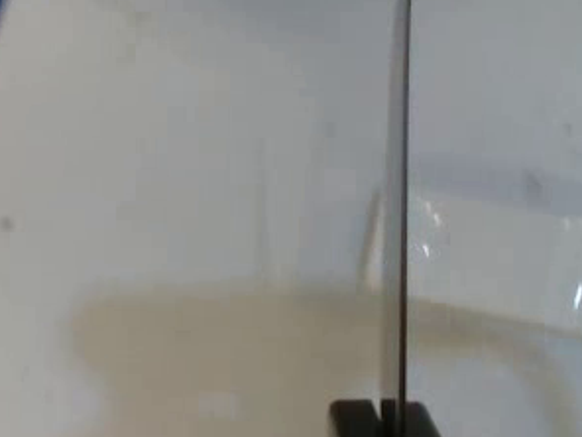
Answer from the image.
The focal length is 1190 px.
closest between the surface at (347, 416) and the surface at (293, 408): the surface at (347, 416)
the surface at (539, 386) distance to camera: 13.4 inches
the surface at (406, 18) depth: 14.0 inches
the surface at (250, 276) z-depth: 14.2 inches
